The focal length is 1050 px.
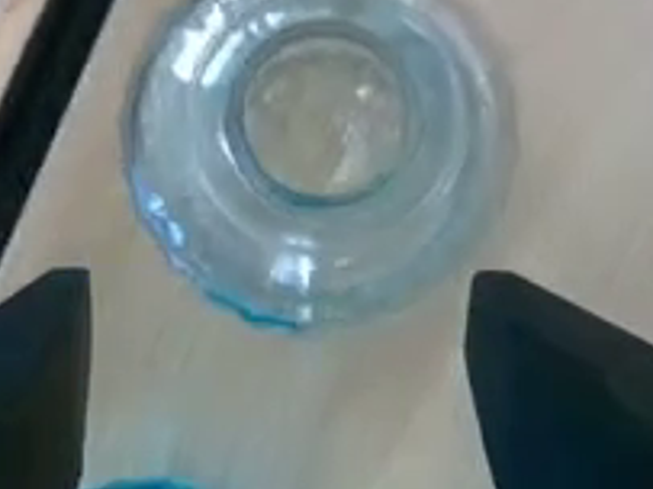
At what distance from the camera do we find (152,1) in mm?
224

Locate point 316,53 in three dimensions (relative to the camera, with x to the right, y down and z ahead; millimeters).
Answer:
(-2, -25, 135)

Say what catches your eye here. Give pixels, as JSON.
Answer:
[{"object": "clear vase", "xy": [320, 136]}]

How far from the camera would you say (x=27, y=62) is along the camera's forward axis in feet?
1.20

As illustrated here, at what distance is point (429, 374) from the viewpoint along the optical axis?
8.94 inches

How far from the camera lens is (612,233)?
0.23 metres

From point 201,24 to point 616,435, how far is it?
3.22 inches

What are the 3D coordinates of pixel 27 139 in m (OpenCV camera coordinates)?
(-0.109, -0.038, 0.366)

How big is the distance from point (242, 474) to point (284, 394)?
0.02 metres

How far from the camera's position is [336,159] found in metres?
0.13

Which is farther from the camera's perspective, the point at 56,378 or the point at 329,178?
the point at 329,178

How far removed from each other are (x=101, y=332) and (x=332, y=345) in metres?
0.05

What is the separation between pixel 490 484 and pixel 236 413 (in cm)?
5.5

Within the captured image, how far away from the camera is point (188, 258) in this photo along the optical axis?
0.14m

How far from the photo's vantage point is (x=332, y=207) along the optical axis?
5.25 inches

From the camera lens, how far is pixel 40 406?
80mm
